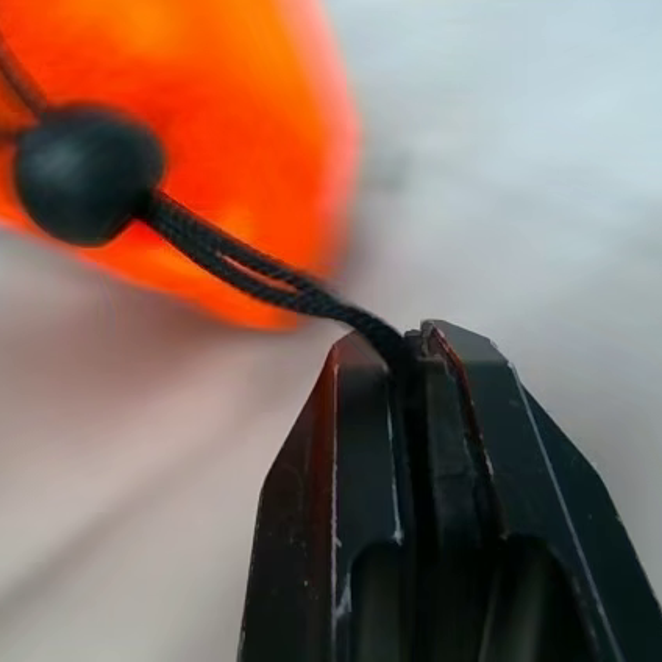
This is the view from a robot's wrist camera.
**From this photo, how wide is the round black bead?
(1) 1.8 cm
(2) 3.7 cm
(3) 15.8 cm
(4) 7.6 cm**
1

